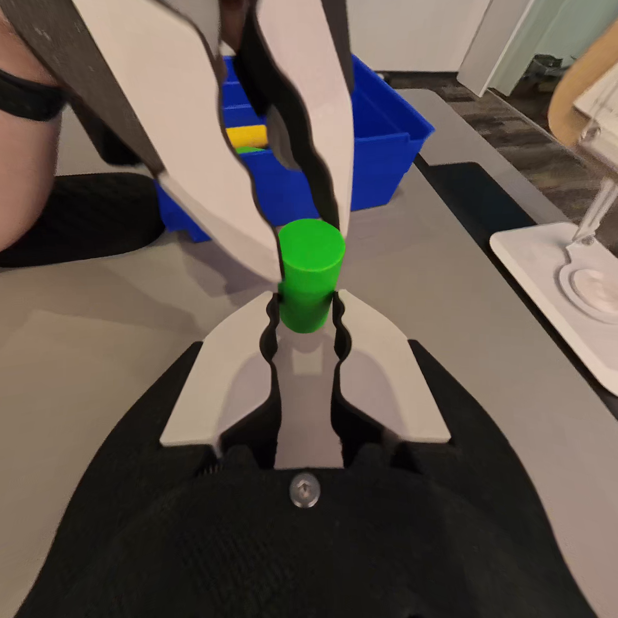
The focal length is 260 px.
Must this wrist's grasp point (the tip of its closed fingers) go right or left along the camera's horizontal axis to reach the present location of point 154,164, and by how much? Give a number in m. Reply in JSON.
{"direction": "left", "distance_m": 0.044}

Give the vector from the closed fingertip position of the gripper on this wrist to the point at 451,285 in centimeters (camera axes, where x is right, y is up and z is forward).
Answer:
(16.9, 2.1, 15.9)

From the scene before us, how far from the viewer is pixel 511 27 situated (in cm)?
214.5

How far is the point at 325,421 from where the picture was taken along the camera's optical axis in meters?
0.22

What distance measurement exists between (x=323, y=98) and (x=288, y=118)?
0.01 metres

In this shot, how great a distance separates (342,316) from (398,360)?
0.03 meters

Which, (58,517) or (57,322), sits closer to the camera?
(58,517)

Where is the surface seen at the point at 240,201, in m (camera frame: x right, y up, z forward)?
(-0.024, 0.037, 0.090)

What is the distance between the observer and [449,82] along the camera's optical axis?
264.8cm

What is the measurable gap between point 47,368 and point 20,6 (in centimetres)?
25.4

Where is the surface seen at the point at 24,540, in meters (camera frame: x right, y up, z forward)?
(-0.182, -0.148, 0.166)

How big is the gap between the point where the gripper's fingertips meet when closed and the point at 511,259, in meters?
0.32

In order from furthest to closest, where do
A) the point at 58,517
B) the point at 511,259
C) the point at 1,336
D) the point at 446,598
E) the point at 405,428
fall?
the point at 511,259, the point at 1,336, the point at 58,517, the point at 405,428, the point at 446,598

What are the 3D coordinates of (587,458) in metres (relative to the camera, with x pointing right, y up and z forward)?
(0.237, -0.127, 0.221)

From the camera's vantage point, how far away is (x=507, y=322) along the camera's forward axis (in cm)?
28.4

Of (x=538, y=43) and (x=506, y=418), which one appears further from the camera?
(x=538, y=43)

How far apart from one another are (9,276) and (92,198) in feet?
0.38

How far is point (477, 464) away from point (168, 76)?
0.13 metres

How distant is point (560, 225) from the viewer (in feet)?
1.22

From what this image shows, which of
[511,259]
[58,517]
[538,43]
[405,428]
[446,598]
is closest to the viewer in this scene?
[446,598]

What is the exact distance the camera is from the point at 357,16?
6.875ft

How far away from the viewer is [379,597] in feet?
0.13

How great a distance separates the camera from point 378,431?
0.214 feet

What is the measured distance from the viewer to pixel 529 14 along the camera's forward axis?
87.19 inches

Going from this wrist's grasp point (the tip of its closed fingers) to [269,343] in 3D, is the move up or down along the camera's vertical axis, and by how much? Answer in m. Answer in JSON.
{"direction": "down", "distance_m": 0.020}

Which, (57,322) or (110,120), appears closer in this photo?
(110,120)

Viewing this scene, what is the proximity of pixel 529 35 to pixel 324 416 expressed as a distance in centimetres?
380.5
